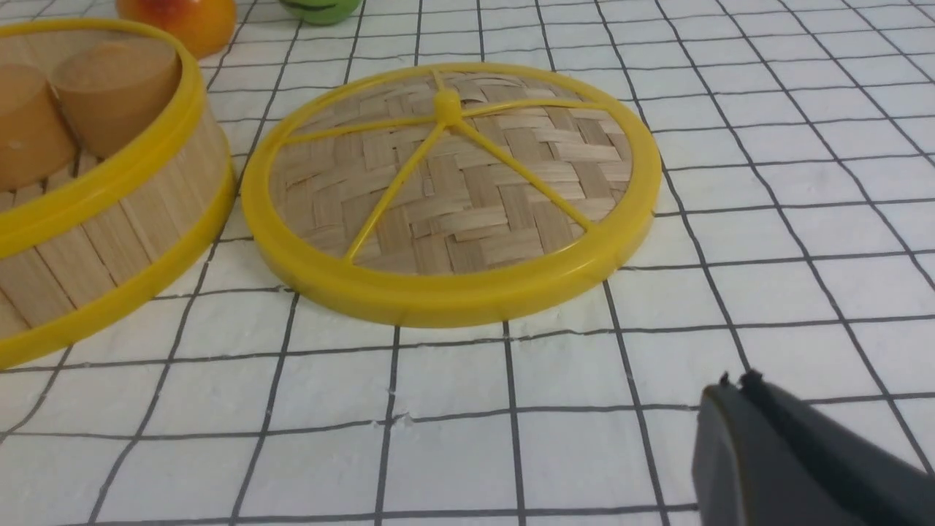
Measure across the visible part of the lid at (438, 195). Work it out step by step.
Physical span: about 21.2 cm
Endpoints: (242, 203), (660, 187)
Span in the image = sqrt((660 - 242)^2 + (203 - 187)^2) = 418 px
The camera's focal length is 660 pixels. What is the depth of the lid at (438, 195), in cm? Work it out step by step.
Depth = focal length * physical span / span in the image = 660 * 21.2 / 418 = 33.5 cm
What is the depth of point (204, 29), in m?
0.482
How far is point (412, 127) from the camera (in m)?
0.355
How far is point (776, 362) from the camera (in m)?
0.268
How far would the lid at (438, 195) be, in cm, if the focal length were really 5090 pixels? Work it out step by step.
Depth = focal length * physical span / span in the image = 5090 * 21.2 / 418 = 258.2 cm
